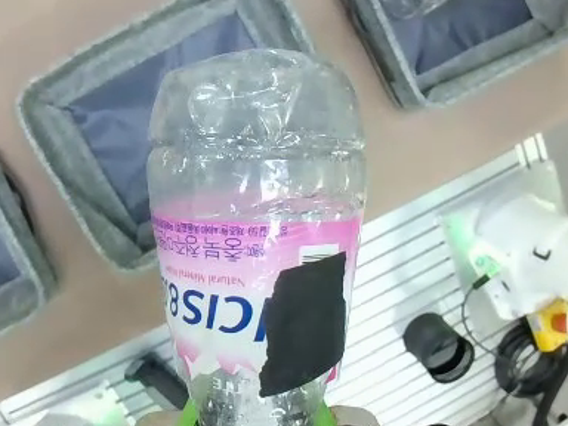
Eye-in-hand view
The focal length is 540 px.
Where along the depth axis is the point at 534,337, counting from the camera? 0.883 m
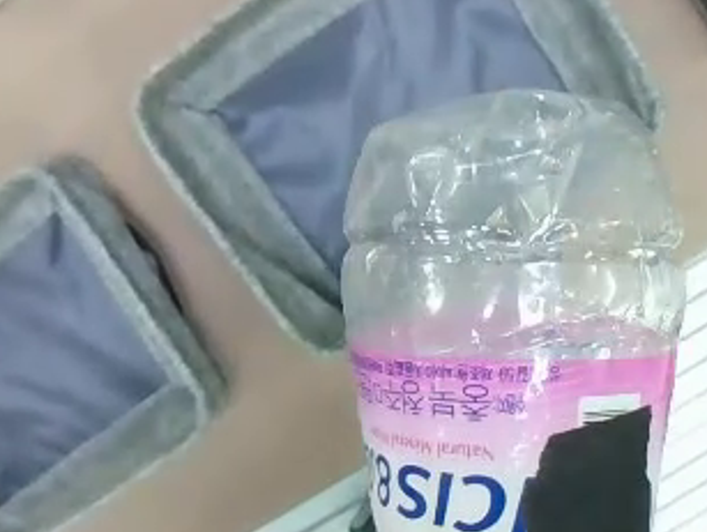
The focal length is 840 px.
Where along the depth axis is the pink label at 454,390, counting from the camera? 0.097 m
